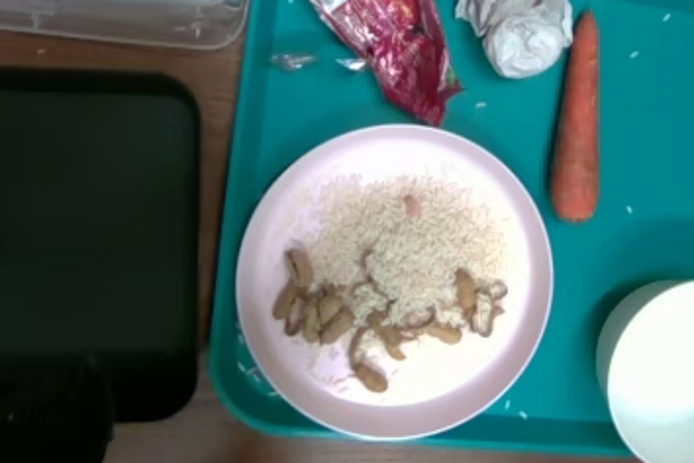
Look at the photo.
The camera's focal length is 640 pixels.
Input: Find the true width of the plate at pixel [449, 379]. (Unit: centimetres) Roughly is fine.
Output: 19 cm
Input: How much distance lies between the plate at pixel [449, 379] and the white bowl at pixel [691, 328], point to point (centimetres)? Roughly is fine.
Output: 15 cm
